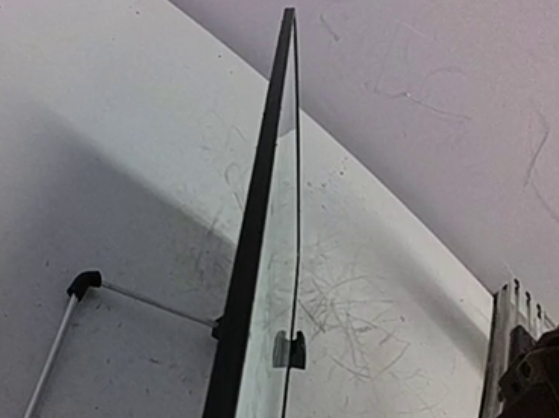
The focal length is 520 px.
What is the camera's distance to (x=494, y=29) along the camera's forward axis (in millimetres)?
626

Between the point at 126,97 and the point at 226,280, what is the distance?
0.22 metres

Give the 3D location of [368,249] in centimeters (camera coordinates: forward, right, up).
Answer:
(57.0, 10.0, -4.4)

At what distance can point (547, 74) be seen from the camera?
0.61 meters

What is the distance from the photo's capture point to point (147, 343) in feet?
1.04

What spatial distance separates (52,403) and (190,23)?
0.62 meters

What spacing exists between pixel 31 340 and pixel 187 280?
133 millimetres

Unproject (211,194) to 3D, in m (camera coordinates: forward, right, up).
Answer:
(0.467, -0.062, 0.013)

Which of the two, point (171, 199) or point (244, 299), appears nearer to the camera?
point (244, 299)

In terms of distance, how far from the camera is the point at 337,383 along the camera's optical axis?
0.40m

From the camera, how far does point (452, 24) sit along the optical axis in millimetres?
647

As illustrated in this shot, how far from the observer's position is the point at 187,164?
1.569 ft

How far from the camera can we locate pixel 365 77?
71.9cm

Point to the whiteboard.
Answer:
(265, 268)

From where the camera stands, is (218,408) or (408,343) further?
(408,343)

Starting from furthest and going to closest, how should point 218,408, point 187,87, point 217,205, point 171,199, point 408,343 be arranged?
point 187,87 > point 408,343 > point 217,205 > point 171,199 > point 218,408

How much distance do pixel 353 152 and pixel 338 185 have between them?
146 millimetres

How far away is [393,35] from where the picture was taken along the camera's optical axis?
68.5cm
